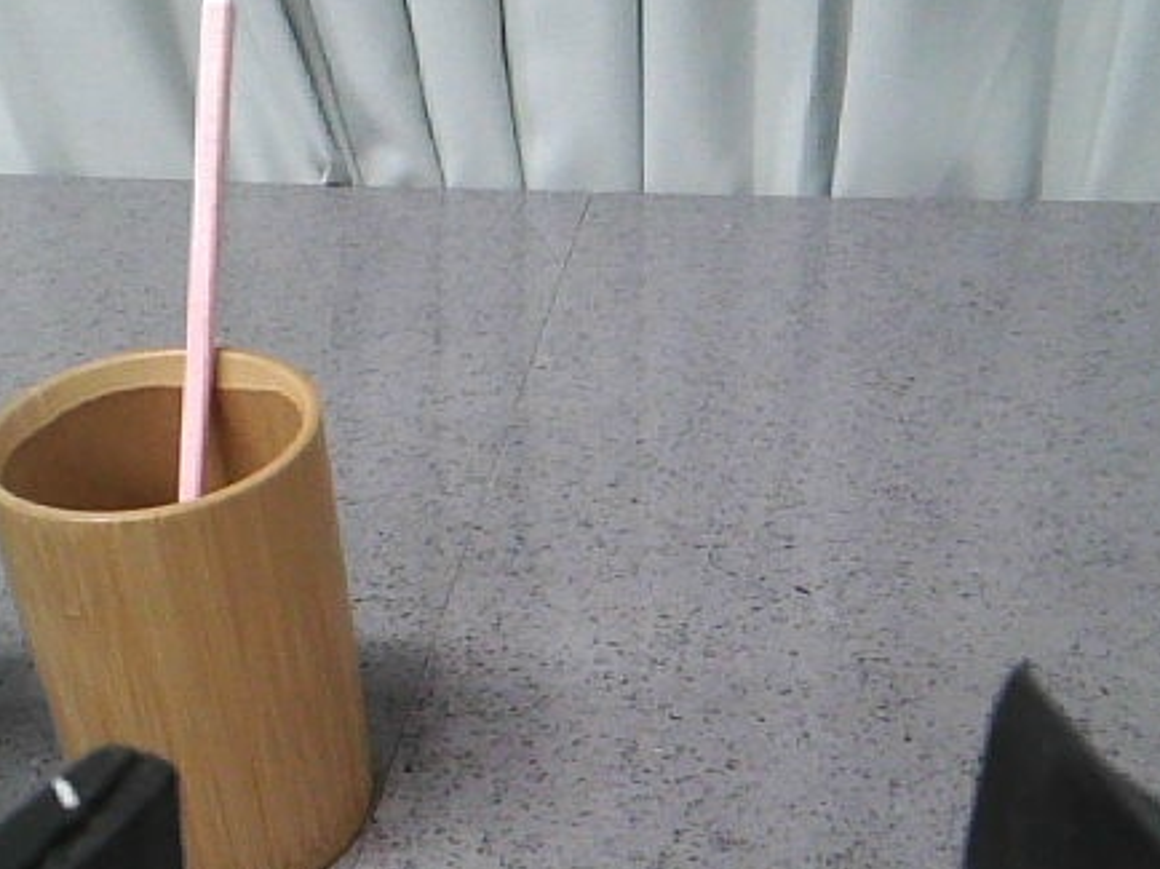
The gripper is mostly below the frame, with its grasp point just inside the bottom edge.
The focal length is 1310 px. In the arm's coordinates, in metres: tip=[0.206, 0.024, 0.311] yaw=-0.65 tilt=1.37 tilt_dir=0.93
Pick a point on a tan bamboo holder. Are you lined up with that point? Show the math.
Tan bamboo holder: pixel (191, 637)
Going straight down, the gripper lands: below the image
Gap right in the image ≈ -0.093 m
Gap up in the image ≈ 0.158 m
Image right, in the arm's axes = (cos(yaw), sin(yaw)) = (cos(-0.65), sin(-0.65)) = (0.796, -0.605)
Image up, in the arm's axes = (-sin(yaw), cos(yaw)) = (0.605, 0.796)
Move = gap right * image right + gap up * image up = -0.093 * (0.796, -0.605) + 0.158 * (0.605, 0.796) = (0.022, 0.182) m
Target = tip + move = (0.206, 0.024) + (0.022, 0.182) = (0.228, 0.206) m
Length of the move = sqrt(0.022^2 + 0.182^2) = 0.183 m
Lined up (within 0.02 m)? 0.183 >= 0.02, so no
